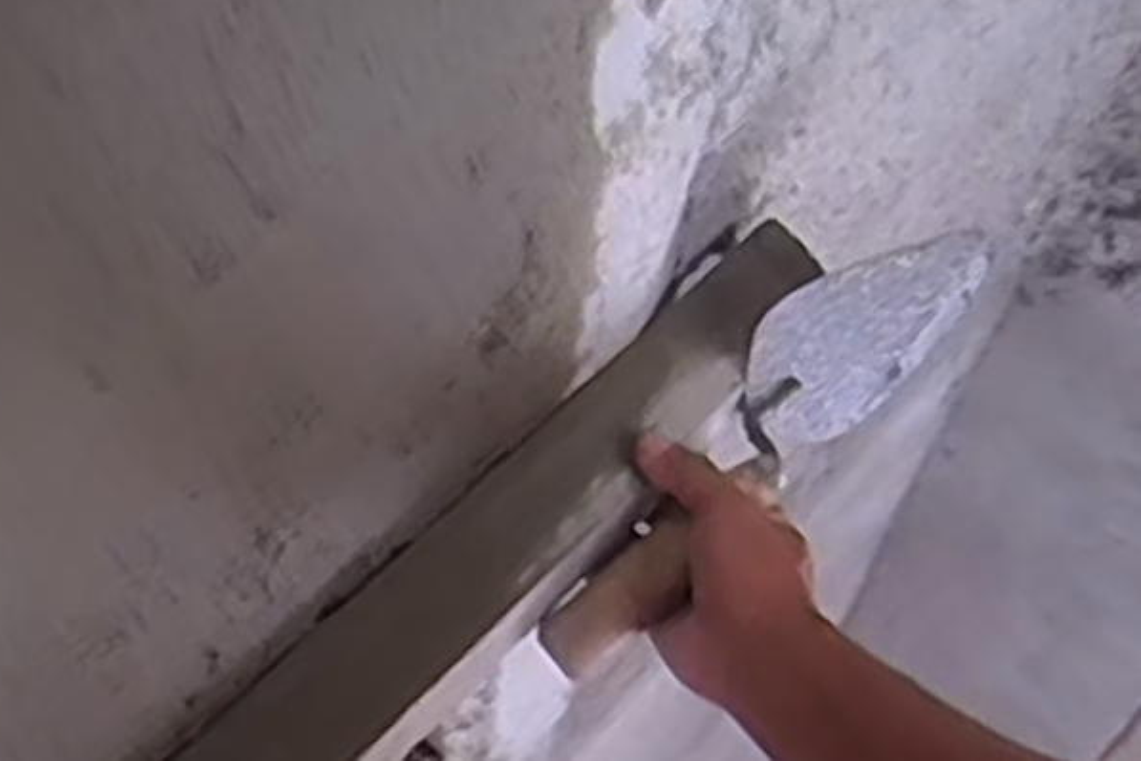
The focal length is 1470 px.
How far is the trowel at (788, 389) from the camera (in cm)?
69.0
